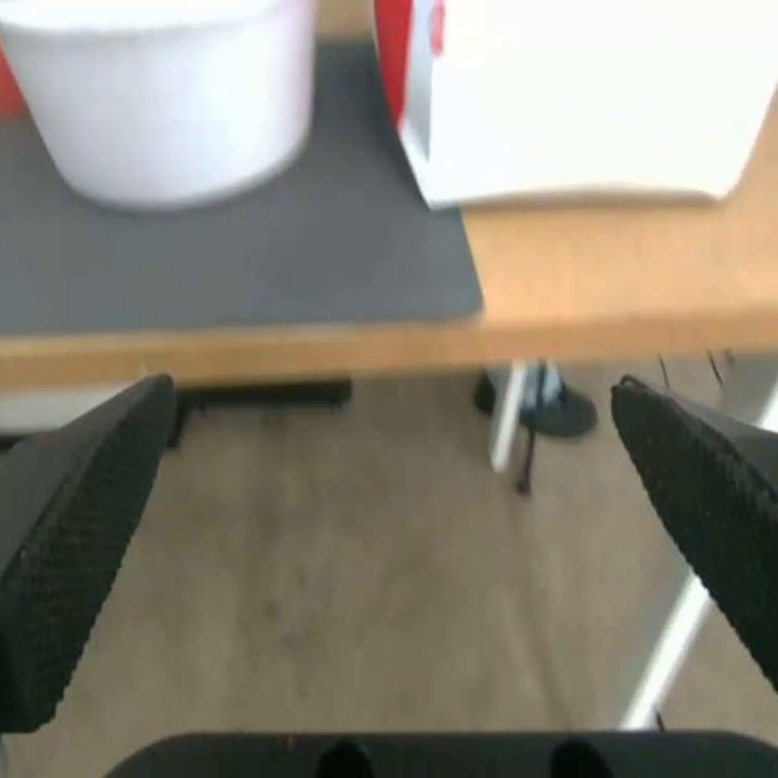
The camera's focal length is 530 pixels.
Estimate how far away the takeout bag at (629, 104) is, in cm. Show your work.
Real size ~ 22.7 cm
Edge pixels: (389, 104), (769, 104)
Size in the image = 769 - 389 = 380 px
Depth = focal length * real size / size in the image = 530 * 22.7 / 380 = 31.7 cm
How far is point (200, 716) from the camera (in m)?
0.931
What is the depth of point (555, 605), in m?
1.062
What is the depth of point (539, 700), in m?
0.949
